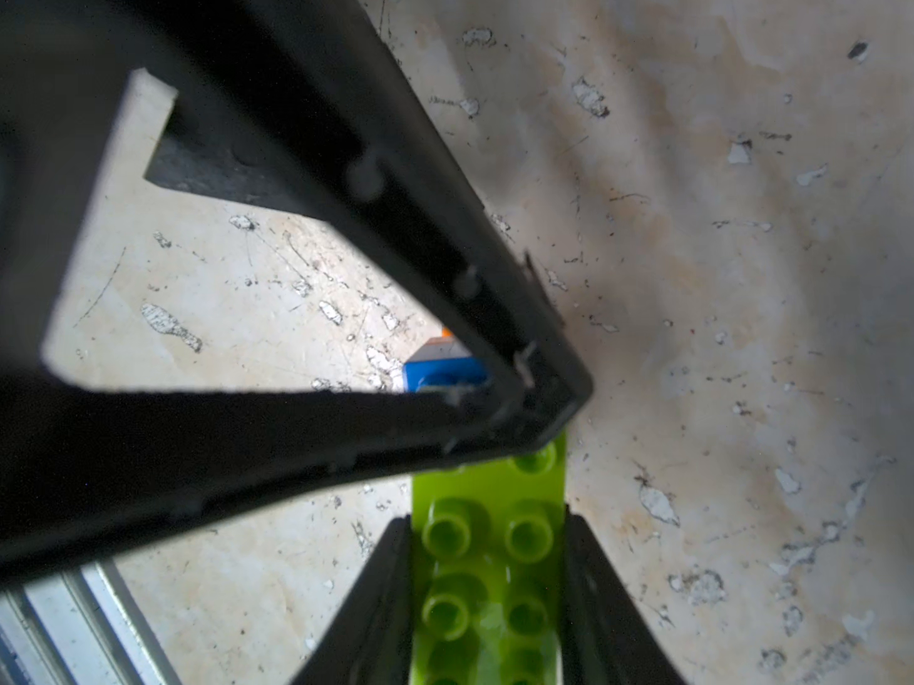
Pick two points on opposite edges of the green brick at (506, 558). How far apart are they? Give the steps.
True size ≈ 2.8 cm
Endpoints: (413, 558), (561, 559)
Size in pixels = √((561 − 413)² + (559 − 558)²) = 148 px
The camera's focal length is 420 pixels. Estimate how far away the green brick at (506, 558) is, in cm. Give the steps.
Distance = focal length × true size / size in pixels = 420 × 2.8 / 148 = 7.9 cm
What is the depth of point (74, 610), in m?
0.19
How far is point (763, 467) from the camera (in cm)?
15.2
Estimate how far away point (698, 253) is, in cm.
14.6
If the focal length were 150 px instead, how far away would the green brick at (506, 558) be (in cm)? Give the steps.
Distance = focal length × true size / size in pixels = 150 × 2.8 / 148 = 2.8 cm
